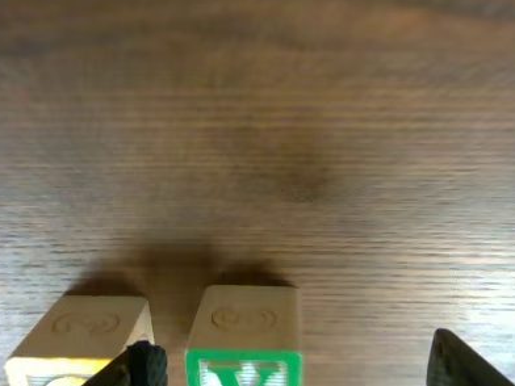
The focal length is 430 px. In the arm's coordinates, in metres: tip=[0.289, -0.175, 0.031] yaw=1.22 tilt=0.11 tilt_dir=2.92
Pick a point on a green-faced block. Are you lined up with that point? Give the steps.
Green-faced block: at (245, 355)
Where the gripper would land: (281, 273)
Offset right in the image ≈ -0.009 m
Offset up in the image ≈ -0.008 m
Image right, in the arm's axes = (cos(yaw), sin(yaw)) = (cos(1.22), sin(1.22)) = (0.344, 0.939)
Image up, in the arm's axes = (-sin(yaw), cos(yaw)) = (-0.939, 0.344)
Move = offset right × image right + offset up × image up = -0.009 × (0.344, 0.939) + (-0.008) × (-0.939, 0.344) = (0.004, -0.011) m
Target = tip + move = (0.289, -0.175) + (0.004, -0.011) = (0.293, -0.186) m
Length of the move = √(0.004² + (-0.011)²) = 0.012 m
Lined up (within 0.02 m)? 0.012 < 0.02, so yes
